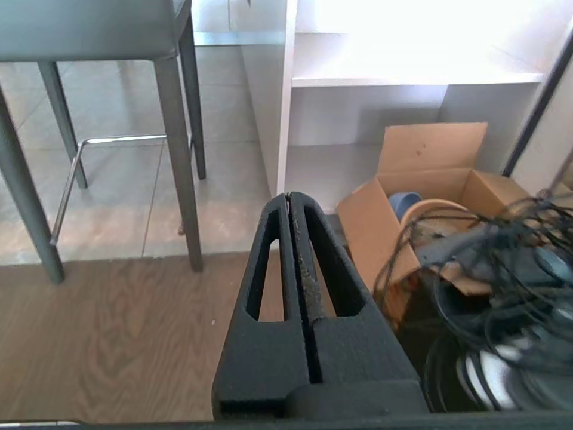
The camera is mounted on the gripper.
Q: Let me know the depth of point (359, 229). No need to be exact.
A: 0.88 m
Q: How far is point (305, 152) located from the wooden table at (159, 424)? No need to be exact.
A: Can't see any wooden table
